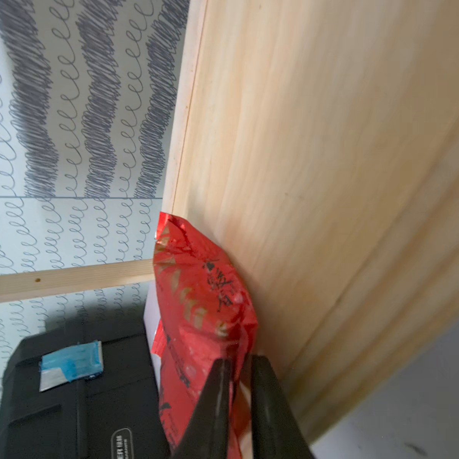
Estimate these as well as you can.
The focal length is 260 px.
Determine the left-right offset of the large black toolbox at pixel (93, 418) from the fingertips. Measure in centimetres.
Left by 17.7 cm.
So how far away from us is the large black toolbox in this picture (centimetres)?
31.4 cm.
